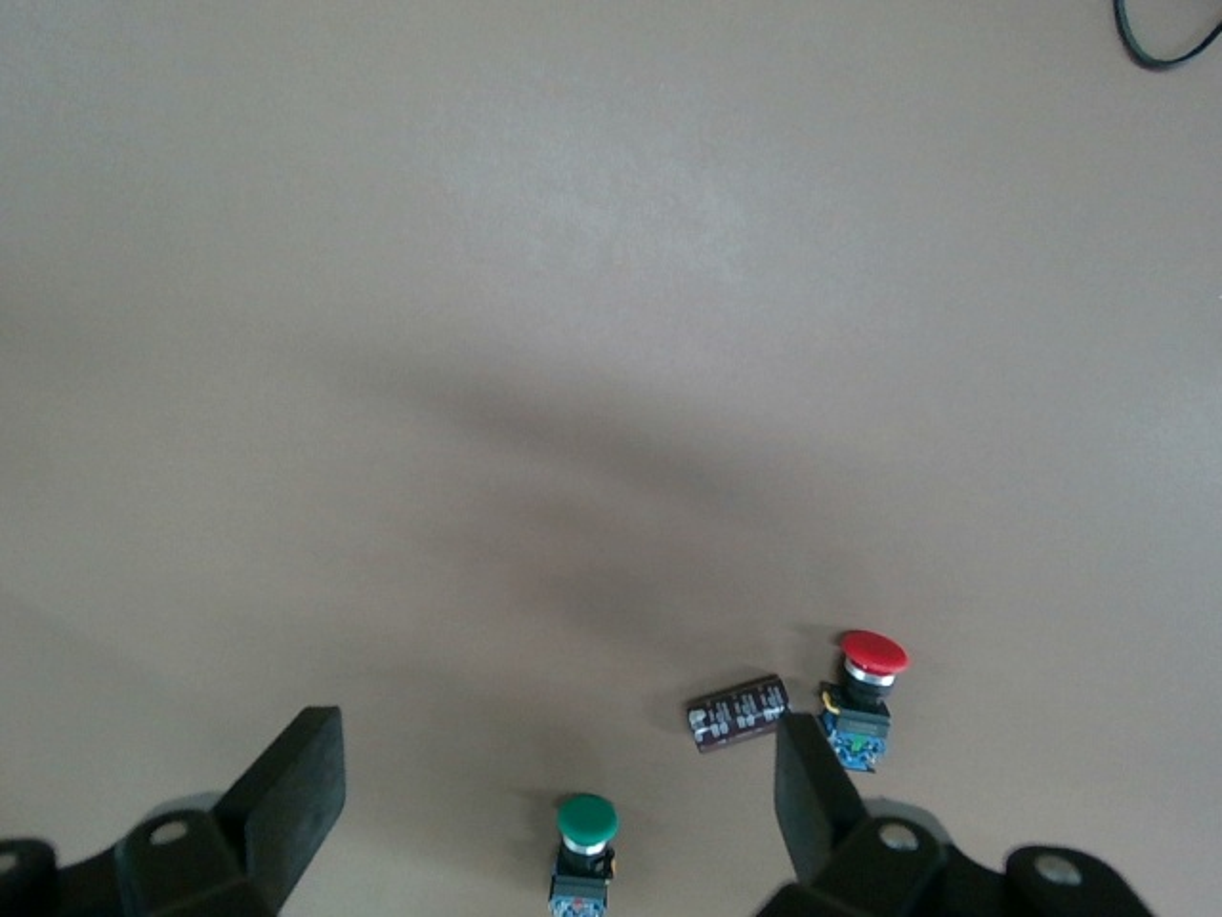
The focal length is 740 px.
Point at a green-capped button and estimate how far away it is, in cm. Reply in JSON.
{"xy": [587, 820], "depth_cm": 46.1}
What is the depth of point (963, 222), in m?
0.41
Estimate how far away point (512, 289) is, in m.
0.42
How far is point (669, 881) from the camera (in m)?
0.49
